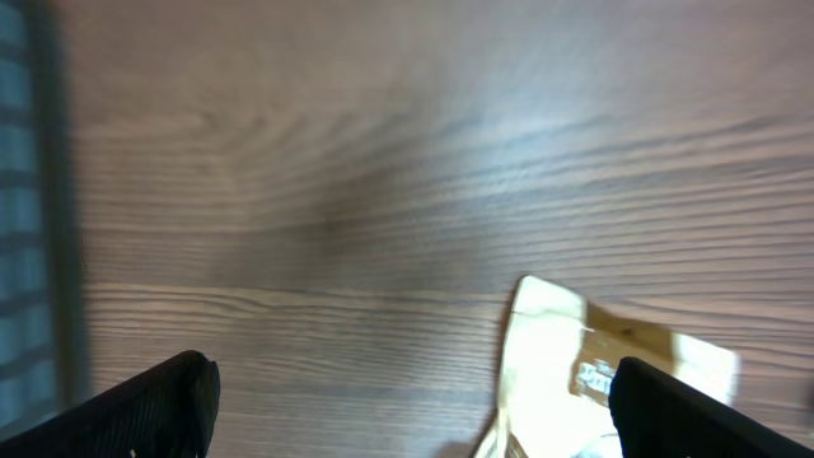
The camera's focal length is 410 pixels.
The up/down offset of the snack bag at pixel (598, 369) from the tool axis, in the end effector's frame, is 12.3 centimeters down.
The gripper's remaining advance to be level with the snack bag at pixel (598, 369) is 12.6 centimeters.
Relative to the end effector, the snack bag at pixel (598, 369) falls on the right.
